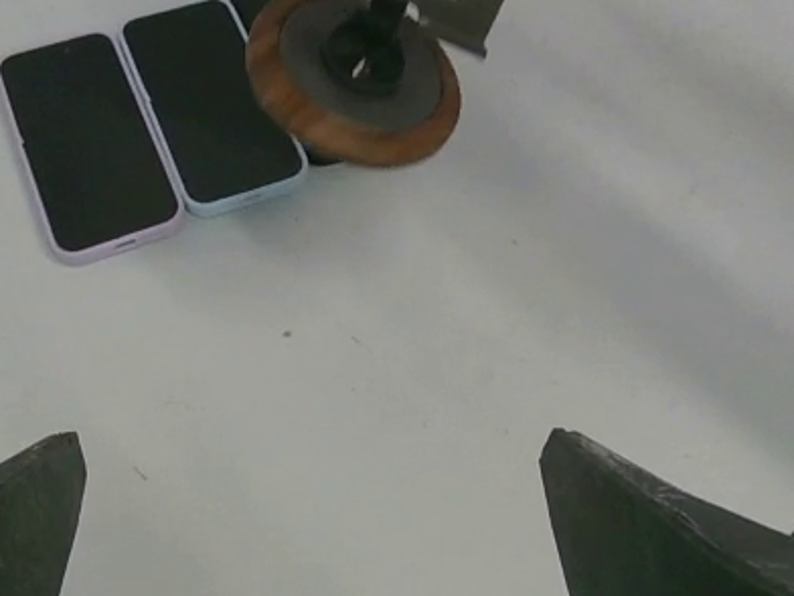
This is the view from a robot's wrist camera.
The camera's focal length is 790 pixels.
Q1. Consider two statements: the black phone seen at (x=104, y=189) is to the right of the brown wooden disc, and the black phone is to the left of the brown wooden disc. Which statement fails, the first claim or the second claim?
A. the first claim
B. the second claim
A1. A.

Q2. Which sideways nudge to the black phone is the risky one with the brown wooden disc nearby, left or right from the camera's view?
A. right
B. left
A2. A.

